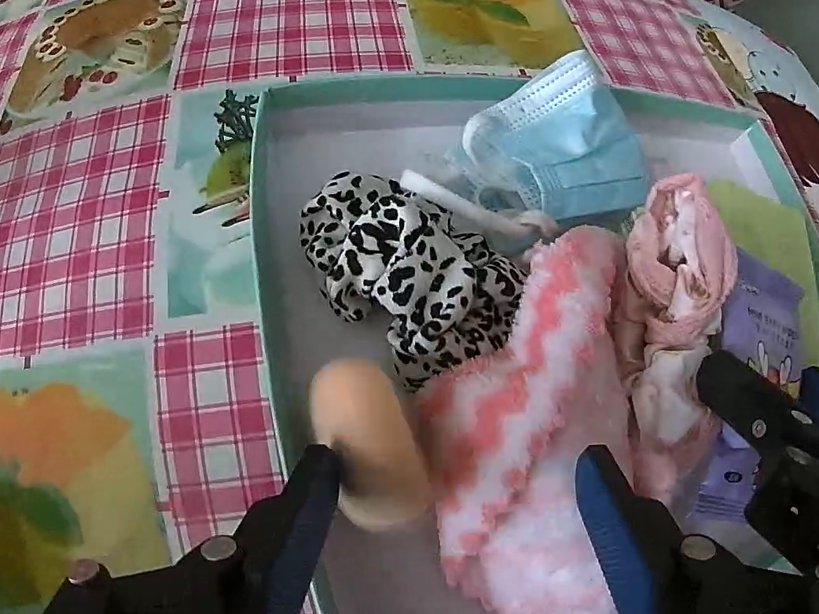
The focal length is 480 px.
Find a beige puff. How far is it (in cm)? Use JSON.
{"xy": [369, 427], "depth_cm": 11.6}
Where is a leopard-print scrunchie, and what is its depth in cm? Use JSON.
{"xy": [393, 263], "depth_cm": 13.9}
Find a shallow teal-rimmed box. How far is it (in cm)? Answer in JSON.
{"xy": [258, 199], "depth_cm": 15.1}
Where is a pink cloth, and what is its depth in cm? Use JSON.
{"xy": [677, 263], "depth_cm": 14.1}
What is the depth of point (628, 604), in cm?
7.5
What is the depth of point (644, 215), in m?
0.15
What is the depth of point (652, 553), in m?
0.07
